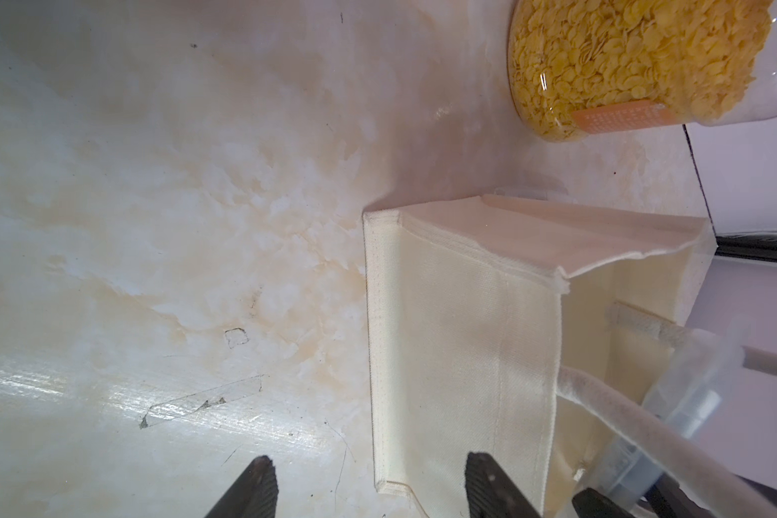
left/right + up/down from the gripper axis to the jar
(in millimetres) A rough figure will do. Answer in a sentence.
The move is 166 millimeters right and 112 millimeters up.
To center the orange label on the gripper's axis, what sideways and vertical motion is required? (in millimetres) A rough figure will do. Answer in a sentence.
Slide 197 millimeters right and 84 millimeters up.
Is the gripper going to be short of the orange label even after moving 130 millimeters in the direction it points?
Yep.
If we only count the gripper's forward direction, how far is the jar from the fingertips? (in millimetres) A rough figure will do. Tell me briefly.
203 millimeters or so.
